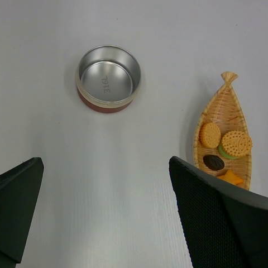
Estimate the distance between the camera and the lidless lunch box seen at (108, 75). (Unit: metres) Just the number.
0.412
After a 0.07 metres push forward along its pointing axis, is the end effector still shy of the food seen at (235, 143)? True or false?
true
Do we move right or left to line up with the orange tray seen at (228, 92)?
right
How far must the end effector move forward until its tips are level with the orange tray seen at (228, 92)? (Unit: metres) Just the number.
0.232
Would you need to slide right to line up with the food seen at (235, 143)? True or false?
true
